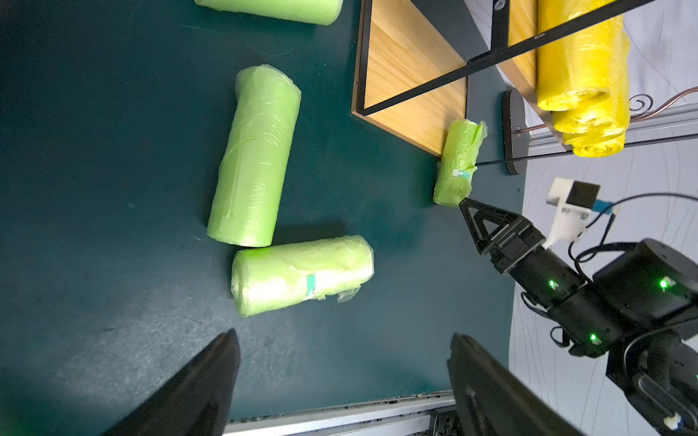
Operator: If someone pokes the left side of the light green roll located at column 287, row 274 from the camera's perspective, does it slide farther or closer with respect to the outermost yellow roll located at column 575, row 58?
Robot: closer
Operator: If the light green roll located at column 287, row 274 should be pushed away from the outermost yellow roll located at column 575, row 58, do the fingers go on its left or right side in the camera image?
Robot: right
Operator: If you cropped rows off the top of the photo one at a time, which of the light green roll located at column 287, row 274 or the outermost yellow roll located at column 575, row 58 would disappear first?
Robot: the outermost yellow roll
